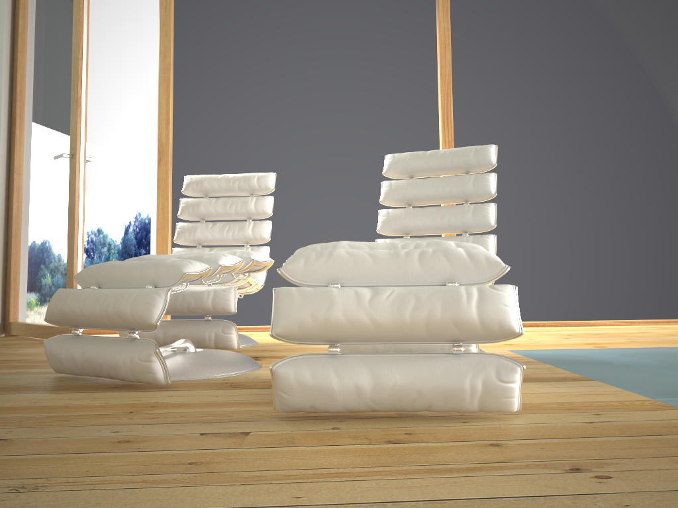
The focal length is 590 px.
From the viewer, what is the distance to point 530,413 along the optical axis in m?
1.37

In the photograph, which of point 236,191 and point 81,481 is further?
point 236,191

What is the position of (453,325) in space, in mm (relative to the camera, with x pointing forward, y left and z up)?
(1294, -252, -196)

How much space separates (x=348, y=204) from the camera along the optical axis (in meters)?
3.90

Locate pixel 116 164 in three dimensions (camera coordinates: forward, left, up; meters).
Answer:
(27.22, 10.34, 3.34)

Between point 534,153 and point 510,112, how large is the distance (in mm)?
329

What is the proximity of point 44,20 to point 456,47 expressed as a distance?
8.62ft

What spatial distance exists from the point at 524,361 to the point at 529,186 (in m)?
2.00

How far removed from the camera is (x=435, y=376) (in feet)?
4.23

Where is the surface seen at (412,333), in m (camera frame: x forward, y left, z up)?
(1.31, -0.16, -0.22)

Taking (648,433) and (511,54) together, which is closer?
(648,433)

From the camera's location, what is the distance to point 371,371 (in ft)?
4.28

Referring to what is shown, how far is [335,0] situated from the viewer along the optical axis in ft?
13.1

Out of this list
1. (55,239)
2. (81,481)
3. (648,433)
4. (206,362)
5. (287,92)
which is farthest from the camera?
(287,92)

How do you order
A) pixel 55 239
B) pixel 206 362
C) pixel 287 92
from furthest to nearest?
1. pixel 287 92
2. pixel 55 239
3. pixel 206 362

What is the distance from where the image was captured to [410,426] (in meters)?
1.26

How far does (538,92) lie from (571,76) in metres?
0.26

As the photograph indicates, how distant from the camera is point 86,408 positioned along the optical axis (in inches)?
58.4

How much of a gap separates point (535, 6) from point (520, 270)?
184 cm

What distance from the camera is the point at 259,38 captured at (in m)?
3.95

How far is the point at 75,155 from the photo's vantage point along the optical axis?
314 centimetres

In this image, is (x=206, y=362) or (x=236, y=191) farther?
(x=236, y=191)

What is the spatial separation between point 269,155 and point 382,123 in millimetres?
792
